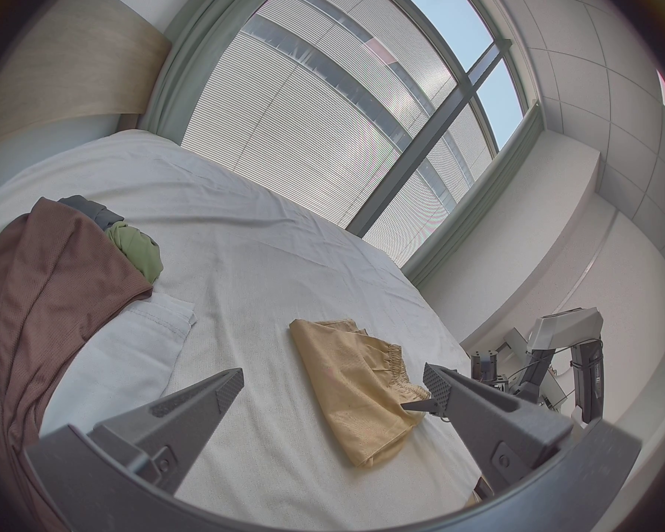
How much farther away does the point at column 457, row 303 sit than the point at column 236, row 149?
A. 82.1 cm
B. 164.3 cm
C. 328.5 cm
A
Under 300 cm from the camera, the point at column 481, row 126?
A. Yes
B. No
A
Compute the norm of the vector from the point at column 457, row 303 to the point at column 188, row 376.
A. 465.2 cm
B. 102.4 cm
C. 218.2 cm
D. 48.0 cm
C
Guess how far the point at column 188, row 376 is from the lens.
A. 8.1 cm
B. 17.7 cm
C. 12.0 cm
B
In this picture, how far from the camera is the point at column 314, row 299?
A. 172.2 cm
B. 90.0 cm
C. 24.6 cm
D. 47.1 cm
D
